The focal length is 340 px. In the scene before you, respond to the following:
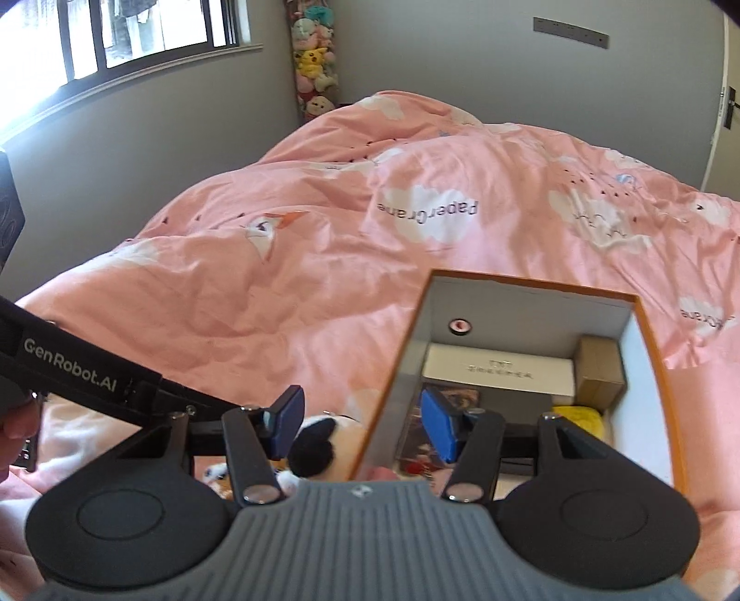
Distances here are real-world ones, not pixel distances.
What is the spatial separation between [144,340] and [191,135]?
1.45m

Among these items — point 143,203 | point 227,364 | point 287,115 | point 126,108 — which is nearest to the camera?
point 227,364

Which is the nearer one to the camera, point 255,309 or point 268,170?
point 255,309

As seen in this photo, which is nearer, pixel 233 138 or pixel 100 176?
pixel 100 176

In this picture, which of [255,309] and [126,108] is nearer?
[255,309]

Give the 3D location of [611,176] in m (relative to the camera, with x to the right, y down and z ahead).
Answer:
(0.694, -0.384, 0.749)

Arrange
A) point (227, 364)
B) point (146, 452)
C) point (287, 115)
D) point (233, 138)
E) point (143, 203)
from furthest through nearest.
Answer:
1. point (287, 115)
2. point (233, 138)
3. point (143, 203)
4. point (227, 364)
5. point (146, 452)

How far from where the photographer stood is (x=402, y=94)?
3.134 feet

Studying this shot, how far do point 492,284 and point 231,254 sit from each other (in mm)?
334

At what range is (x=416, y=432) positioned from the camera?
12.06 inches

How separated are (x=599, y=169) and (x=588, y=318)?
77.6cm

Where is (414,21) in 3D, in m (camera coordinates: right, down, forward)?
(0.282, -1.654, 1.453)

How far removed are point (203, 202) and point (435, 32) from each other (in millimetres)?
1751

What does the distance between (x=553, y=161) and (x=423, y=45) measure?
1406 millimetres

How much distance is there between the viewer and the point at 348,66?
1788 mm

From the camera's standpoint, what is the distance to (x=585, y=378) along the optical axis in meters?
0.29

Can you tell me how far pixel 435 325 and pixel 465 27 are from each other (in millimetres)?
1918

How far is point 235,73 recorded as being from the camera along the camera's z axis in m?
1.42

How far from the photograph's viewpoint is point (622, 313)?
29.0 cm

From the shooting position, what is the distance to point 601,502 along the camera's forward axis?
4.6cm

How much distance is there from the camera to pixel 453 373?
36.4cm

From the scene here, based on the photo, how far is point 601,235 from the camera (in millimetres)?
540

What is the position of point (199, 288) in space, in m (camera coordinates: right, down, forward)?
(-0.208, -0.030, 0.407)
